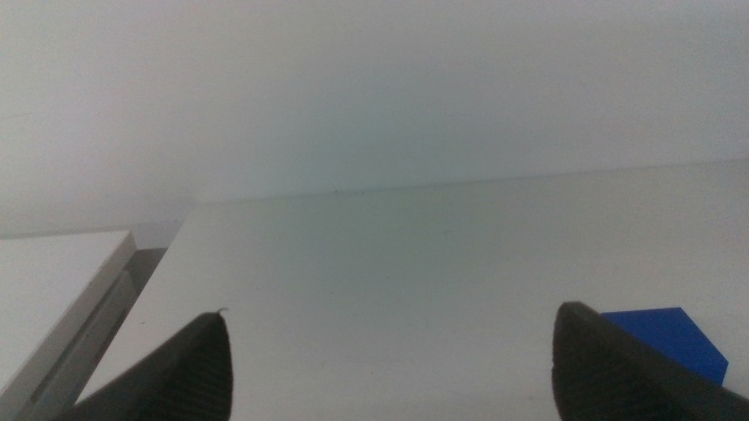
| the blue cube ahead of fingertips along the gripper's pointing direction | 16cm |
